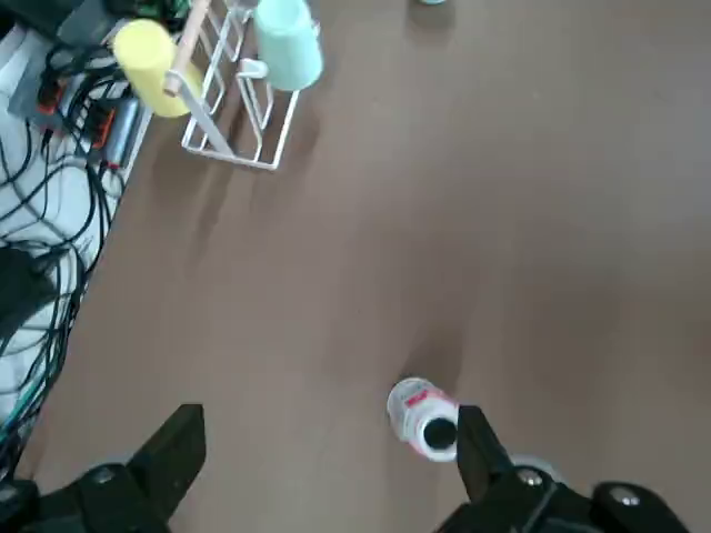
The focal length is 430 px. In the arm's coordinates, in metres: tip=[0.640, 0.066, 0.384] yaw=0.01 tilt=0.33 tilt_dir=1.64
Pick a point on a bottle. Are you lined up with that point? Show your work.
Bottle: at (424, 418)
Where the gripper would land: (362, 377)
Error right in the picture ≈ 0.054 m
Error up in the picture ≈ -0.027 m
Picture right, in the arm's axes = (cos(yaw), sin(yaw)) = (cos(0.01), sin(0.01)) = (1.000, 0.010)
Picture up, in the arm's axes = (-sin(yaw), cos(yaw)) = (-0.010, 1.000)
Move = error right × picture right + error up × picture up = 0.054 × (1.000, 0.010) + (-0.027) × (-0.010, 1.000) = (0.054, -0.026) m
Target = tip + move = (0.640, 0.066) + (0.054, -0.026) = (0.694, 0.040) m
Distance to move = √(0.054² + (-0.026)²) = 0.060 m
Lined up (within 0.02 m)? 0.060 ≥ 0.02, so no
